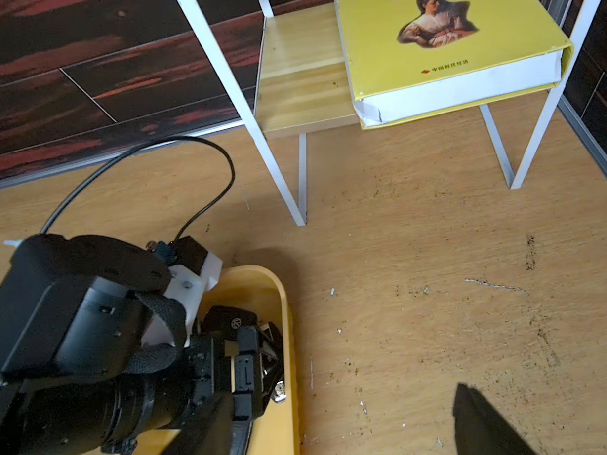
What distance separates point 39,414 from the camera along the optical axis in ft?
0.634

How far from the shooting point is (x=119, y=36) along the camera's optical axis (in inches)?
19.71

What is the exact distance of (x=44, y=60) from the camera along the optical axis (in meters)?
0.528

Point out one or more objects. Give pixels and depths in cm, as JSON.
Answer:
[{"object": "yellow book", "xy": [444, 19], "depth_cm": 28.1}]

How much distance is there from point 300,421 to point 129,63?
53.3 centimetres

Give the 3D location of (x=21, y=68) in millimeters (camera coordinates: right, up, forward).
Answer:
(-421, 224, 539)

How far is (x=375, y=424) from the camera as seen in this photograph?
0.327 m

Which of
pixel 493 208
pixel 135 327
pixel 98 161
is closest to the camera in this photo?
pixel 135 327

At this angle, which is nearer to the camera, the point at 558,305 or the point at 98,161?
the point at 558,305

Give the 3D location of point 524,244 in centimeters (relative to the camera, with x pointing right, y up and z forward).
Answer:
(26.2, -1.8, 36.9)

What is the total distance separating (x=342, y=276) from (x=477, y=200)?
0.198 meters

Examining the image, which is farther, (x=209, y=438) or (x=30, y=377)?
(x=30, y=377)

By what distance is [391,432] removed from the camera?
320mm

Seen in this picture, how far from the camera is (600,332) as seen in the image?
308 mm

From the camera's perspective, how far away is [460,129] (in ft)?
1.548

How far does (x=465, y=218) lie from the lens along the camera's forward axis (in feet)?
1.325

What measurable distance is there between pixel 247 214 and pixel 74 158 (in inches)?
16.63

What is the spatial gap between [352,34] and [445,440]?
0.369 m
